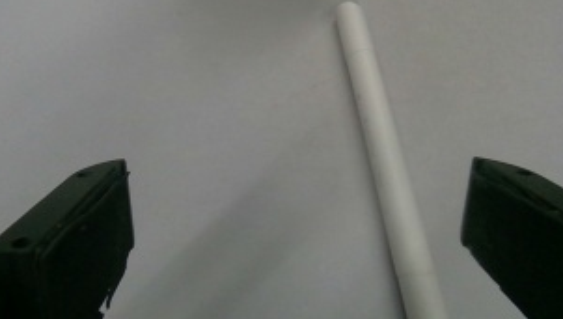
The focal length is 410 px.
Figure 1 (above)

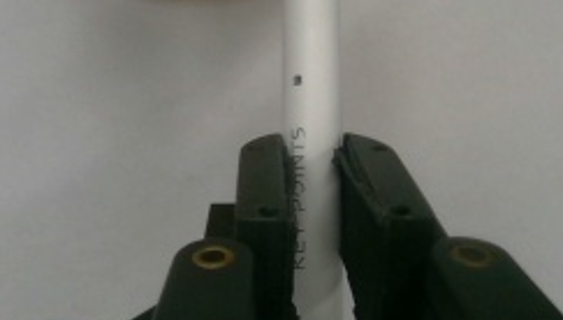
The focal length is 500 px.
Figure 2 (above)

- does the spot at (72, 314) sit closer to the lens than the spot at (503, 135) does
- yes
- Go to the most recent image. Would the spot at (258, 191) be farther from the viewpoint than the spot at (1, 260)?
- no
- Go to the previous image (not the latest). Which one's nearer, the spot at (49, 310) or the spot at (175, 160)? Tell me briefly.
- The spot at (49, 310), I think.
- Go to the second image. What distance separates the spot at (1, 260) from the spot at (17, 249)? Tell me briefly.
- Around 6 millimetres, point to point.
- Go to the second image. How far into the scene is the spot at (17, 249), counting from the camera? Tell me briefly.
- Approximately 151 millimetres.
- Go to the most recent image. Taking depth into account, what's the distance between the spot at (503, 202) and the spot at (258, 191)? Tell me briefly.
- Best guess: 121 millimetres.
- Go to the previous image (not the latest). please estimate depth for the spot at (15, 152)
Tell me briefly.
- It's roughly 154 millimetres from the lens.
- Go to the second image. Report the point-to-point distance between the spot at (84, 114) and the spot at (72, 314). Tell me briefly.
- Approximately 64 millimetres.
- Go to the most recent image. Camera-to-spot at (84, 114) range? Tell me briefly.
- About 165 millimetres.
